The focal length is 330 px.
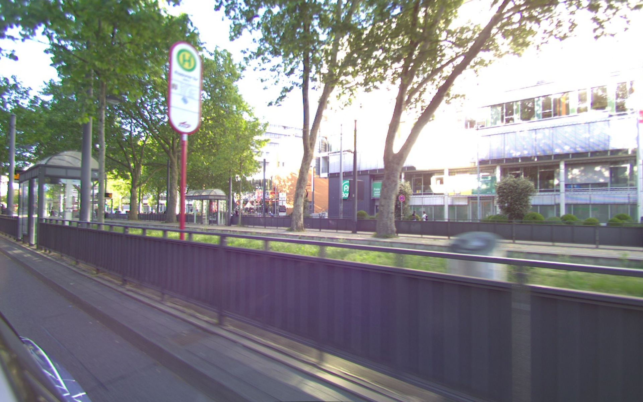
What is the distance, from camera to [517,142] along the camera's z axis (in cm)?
3400

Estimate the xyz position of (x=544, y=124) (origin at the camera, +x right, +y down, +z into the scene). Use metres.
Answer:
(22.28, -7.14, 32.75)

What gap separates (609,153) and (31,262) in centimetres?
3946

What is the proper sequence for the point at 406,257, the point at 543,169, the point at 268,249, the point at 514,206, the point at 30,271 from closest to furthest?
the point at 30,271 → the point at 406,257 → the point at 268,249 → the point at 514,206 → the point at 543,169

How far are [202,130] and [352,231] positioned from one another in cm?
2472

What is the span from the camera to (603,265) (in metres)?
9.07

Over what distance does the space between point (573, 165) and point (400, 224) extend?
992 inches

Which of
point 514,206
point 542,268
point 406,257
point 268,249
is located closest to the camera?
point 542,268

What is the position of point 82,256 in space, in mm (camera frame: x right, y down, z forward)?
(-4893, 1150, 6988)

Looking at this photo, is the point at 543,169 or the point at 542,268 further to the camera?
the point at 543,169

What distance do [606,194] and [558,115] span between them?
322 inches

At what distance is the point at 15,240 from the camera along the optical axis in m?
13.1

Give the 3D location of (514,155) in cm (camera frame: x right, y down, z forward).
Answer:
(2028, -436, 3416)

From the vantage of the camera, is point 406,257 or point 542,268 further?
point 406,257

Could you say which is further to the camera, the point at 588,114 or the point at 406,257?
the point at 588,114

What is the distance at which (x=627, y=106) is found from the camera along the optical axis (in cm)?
3291

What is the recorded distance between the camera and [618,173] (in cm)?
3707

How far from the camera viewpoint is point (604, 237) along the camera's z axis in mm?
12735

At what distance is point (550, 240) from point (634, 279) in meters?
6.95

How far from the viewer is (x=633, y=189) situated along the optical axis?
2899 centimetres

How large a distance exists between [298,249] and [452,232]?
8516mm

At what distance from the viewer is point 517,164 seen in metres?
35.2

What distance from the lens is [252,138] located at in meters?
26.0
